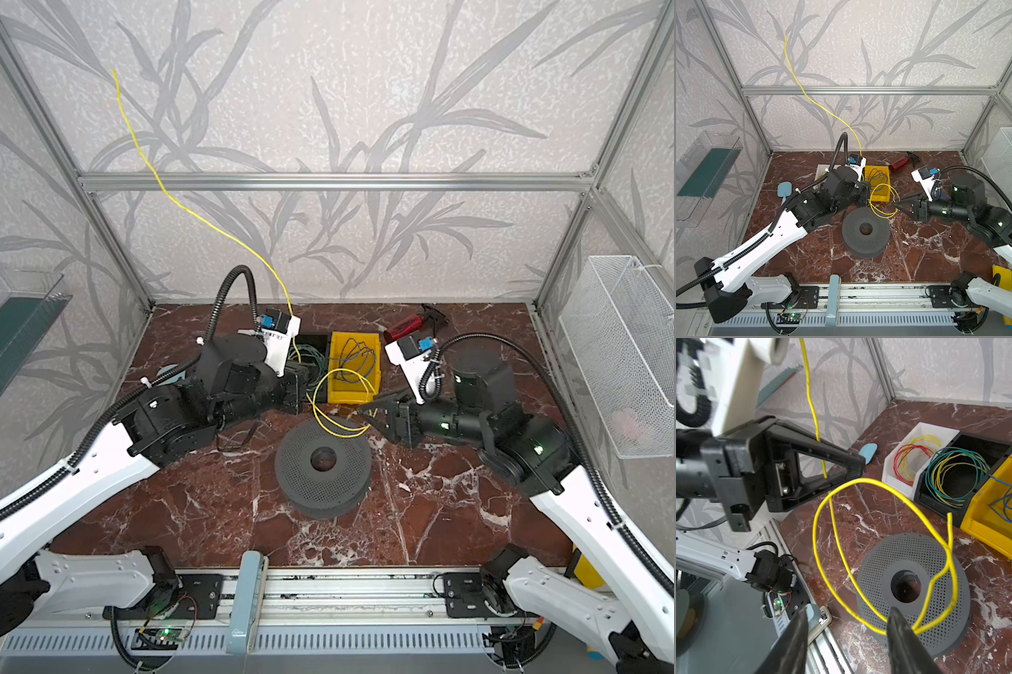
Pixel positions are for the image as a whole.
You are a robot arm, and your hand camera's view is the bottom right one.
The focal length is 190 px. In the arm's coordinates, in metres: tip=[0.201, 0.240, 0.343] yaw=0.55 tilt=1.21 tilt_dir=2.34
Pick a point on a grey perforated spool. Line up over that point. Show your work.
Grey perforated spool: pixel (883, 562)
Spot straight below the gripper: (940, 654)
Offset right in the image ~ -0.059 m
Offset up in the image ~ 0.143 m
Image right, in the arm's axes = (cos(yaw), sin(yaw)) = (cos(0.55), sin(0.55)) = (0.853, 0.523)
Image up, in the arm's axes = (-sin(yaw), cos(yaw)) = (-0.523, 0.853)
Move = offset right * image right + offset up * image up = -0.059 * (0.853, 0.523) + 0.143 * (-0.523, 0.853) = (-0.125, 0.091) m
Target = tip + move = (0.201, 0.240) + (-0.125, 0.091) = (0.076, 0.331) m
Length of the move = sqrt((-0.125)**2 + 0.091**2) = 0.155 m
Lined up before the move (within 0.02 m)? 0.155 >= 0.02, so no
